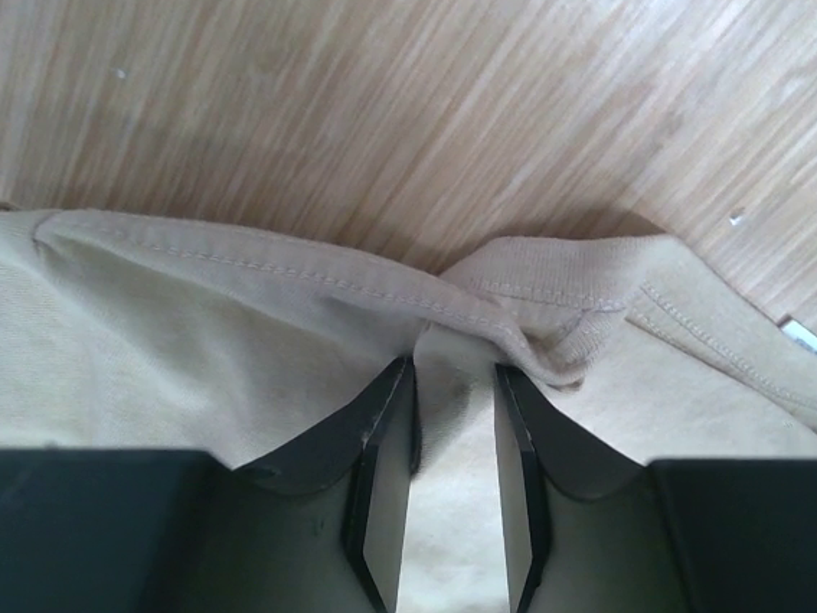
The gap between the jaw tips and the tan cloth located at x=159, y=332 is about 0.080 metres.
